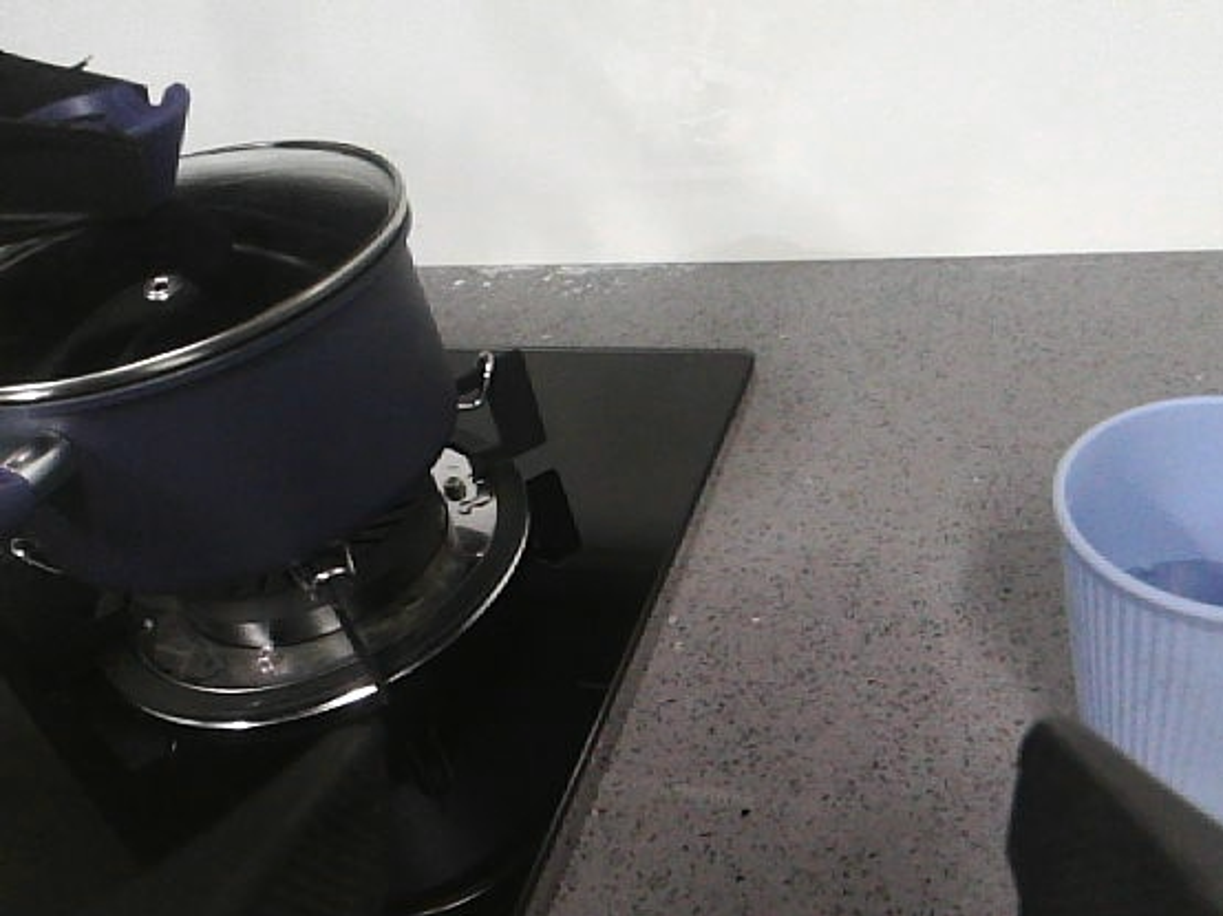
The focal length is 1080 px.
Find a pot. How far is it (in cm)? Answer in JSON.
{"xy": [228, 387], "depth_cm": 31.9}
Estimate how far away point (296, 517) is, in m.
0.353
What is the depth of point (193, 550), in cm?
34.5
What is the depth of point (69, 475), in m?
0.316
